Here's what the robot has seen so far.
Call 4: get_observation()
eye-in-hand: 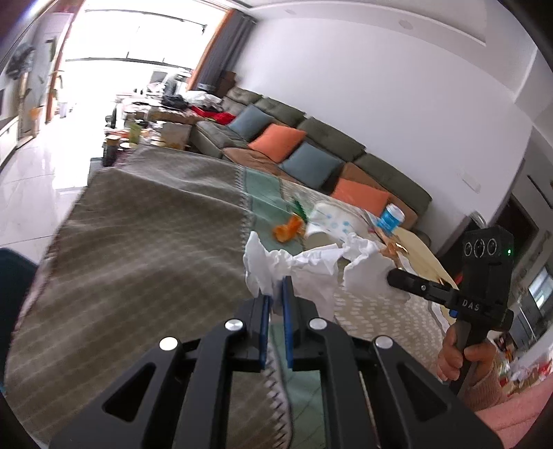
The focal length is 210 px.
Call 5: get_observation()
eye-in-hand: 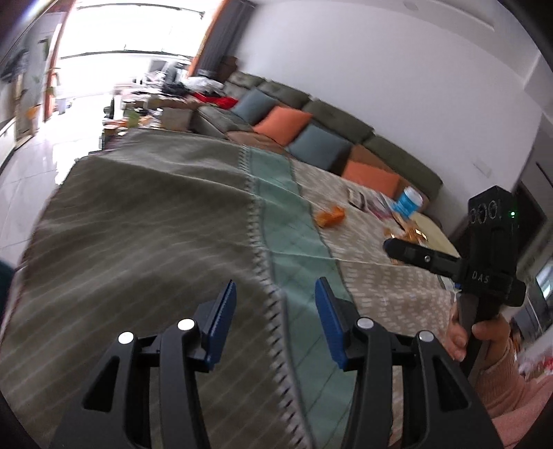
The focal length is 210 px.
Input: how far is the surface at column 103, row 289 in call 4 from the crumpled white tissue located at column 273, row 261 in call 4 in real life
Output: Just about 135 mm.
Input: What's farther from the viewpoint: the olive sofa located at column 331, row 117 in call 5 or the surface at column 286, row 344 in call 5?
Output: The olive sofa located at column 331, row 117 in call 5, I'd say.
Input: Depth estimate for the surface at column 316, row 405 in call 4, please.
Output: Close to 130 mm.
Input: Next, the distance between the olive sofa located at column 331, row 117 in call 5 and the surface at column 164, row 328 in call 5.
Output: Somewhere around 1913 mm.
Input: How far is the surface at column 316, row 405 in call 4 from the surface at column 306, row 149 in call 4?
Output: I'd say 1770 mm.
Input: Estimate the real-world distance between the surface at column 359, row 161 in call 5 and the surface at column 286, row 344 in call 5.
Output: They're about 1551 mm apart.
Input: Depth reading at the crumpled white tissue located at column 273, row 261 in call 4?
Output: Around 119 mm.
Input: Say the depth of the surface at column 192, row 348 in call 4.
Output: Roughly 67 mm from the viewpoint.
